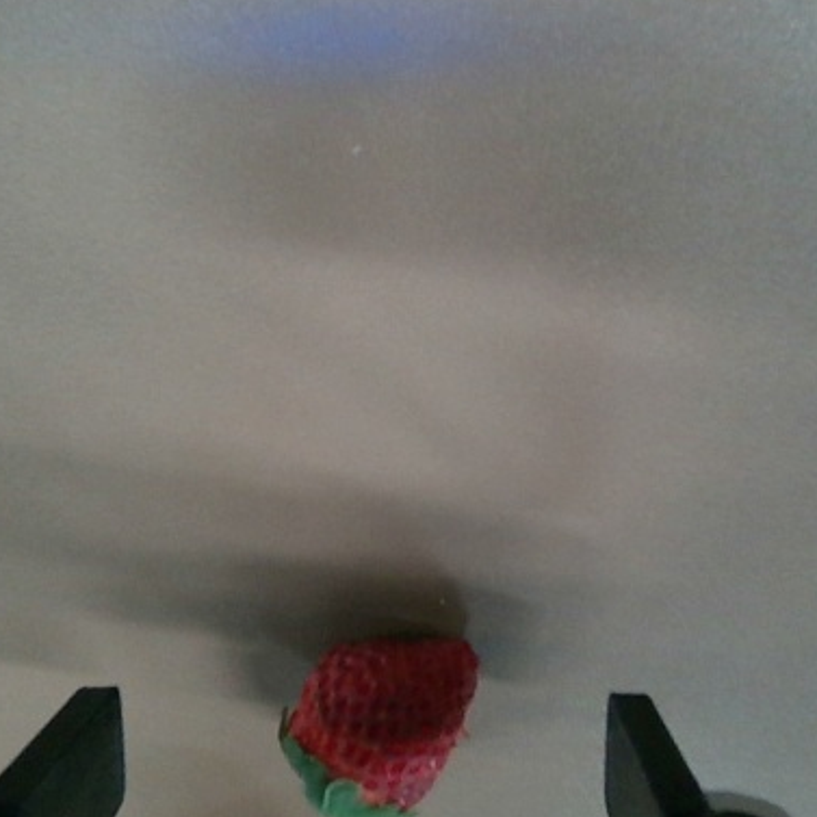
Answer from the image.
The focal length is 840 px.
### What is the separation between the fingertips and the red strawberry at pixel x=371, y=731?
~14 mm

